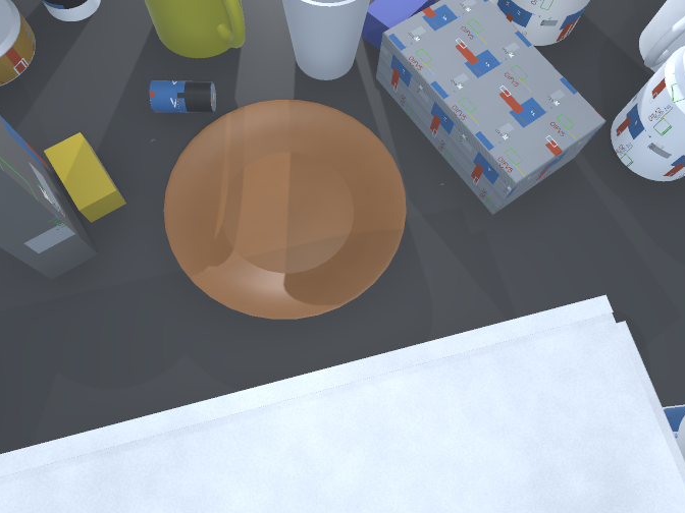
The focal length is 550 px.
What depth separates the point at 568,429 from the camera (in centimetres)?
23.9

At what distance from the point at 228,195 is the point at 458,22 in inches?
9.31

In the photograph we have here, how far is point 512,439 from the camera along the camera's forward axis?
0.778ft

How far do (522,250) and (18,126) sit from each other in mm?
434

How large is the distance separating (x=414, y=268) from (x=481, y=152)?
0.344ft

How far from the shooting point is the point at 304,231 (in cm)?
44.9

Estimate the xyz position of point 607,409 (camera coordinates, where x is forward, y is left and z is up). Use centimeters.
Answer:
(24.3, -11.7, -6.8)

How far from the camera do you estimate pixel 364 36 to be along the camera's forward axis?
1.693 feet

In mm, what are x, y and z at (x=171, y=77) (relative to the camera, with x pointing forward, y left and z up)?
(496, 151, 159)

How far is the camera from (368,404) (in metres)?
0.240

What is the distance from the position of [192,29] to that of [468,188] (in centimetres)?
26.9

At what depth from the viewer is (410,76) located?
452 mm

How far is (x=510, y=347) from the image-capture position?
0.250m

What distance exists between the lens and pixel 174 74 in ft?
1.631

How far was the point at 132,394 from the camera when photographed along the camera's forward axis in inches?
16.01

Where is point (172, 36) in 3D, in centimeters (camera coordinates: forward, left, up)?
(48.2, 14.6, 19.0)
